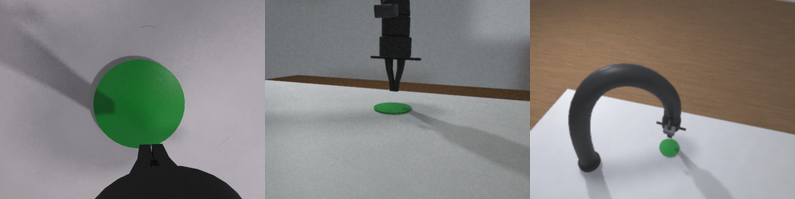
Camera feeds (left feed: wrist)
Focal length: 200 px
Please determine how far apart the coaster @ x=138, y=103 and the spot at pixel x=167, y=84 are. approx. 3.4 centimetres
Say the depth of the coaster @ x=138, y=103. approx. 20.0 centimetres
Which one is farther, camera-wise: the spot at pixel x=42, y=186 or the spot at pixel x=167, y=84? the spot at pixel x=42, y=186
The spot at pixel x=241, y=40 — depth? approx. 18.9 centimetres
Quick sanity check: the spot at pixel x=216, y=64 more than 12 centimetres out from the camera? yes
